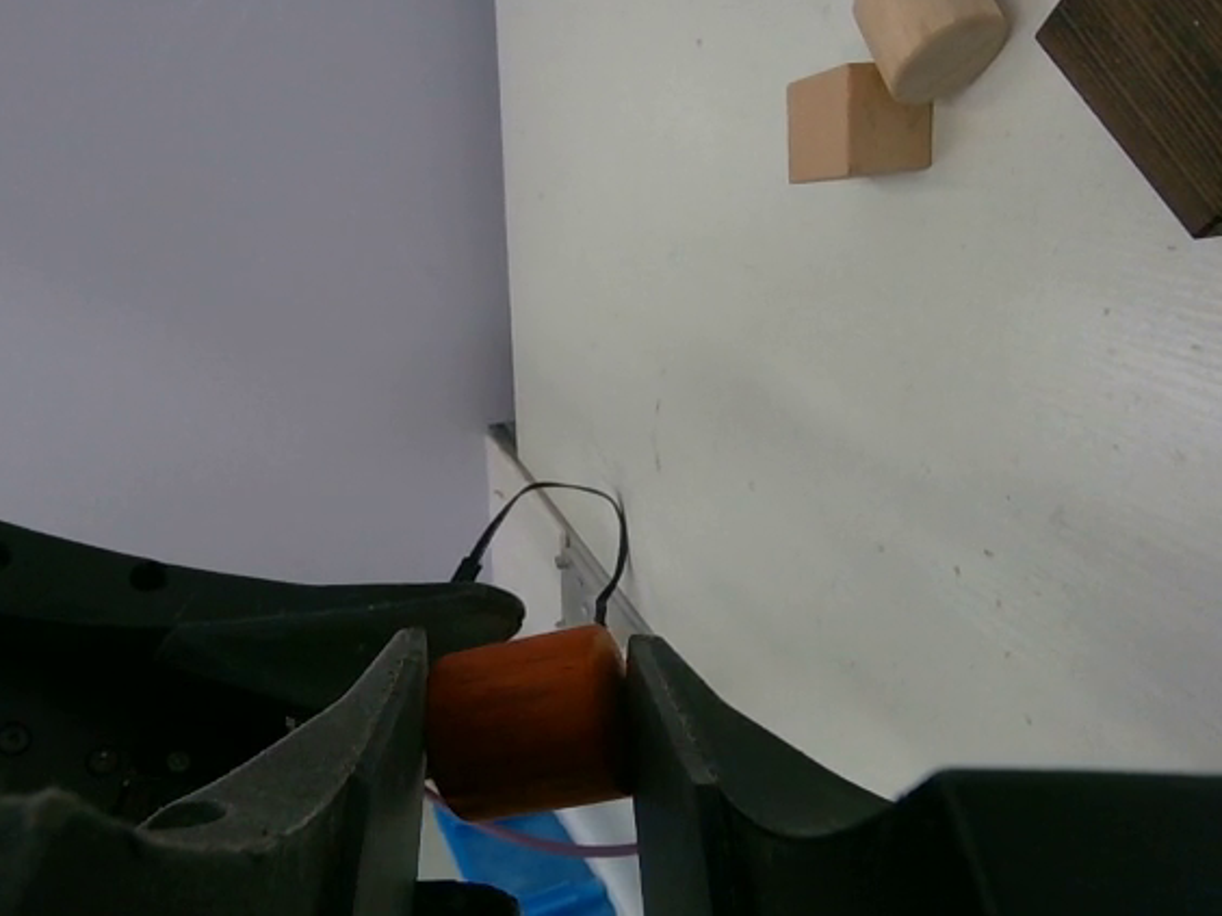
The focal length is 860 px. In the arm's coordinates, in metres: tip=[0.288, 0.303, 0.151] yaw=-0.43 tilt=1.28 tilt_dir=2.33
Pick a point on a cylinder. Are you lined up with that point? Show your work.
Cylinder: at (525, 713)
Going straight down, the gripper lands at: (1201, 499)
Gap right in the picture ~ 0.021 m, ignoring height (the point only appears left of the landing spot because of the viewpoint)
Gap up in the picture ~ 0.001 m
Picture right, in the arm's axes = (cos(yaw), sin(yaw)) = (cos(-0.43), sin(-0.43)) = (0.909, -0.417)
Picture up, in the arm's axes = (-sin(yaw), cos(yaw)) = (0.417, 0.909)
Move = gap right * picture right + gap up * picture up = 0.021 * (0.909, -0.417) + 0.001 * (0.417, 0.909) = (0.020, -0.008) m
Target = tip + move = (0.288, 0.303) + (0.020, -0.008) = (0.308, 0.295) m
Distance to move = sqrt(0.020**2 + (-0.008)**2) = 0.022 m
Lined up (within 0.02 m)? 0.022 >= 0.02, so no
